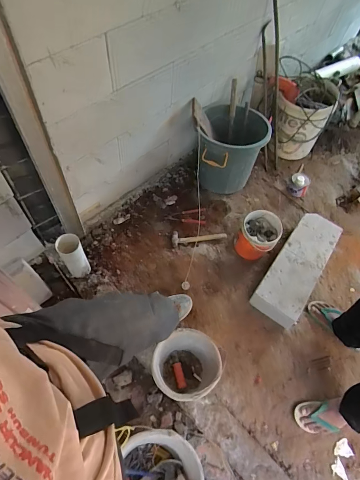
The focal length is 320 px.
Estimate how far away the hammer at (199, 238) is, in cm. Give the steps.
Opposite edges: (171, 243), (226, 233)
Real size parallel to the image plane ≈ 28.1 cm
Apparent size = √((226 - 171)² + (243 - 233)²) = 56 px
Distance = focal length × real size / apparent size = 320 × 28.1 / 56 = 160.6 cm
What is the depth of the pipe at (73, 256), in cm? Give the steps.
Opposite edges: (62, 234), (83, 277)
Real size parallel to the image plane ≈ 20.3 cm
Apparent size = √((83 - 62)² + (277 - 234)²) = 48 px
Distance = focal length × real size / apparent size = 320 × 20.3 / 48 = 135.3 cm
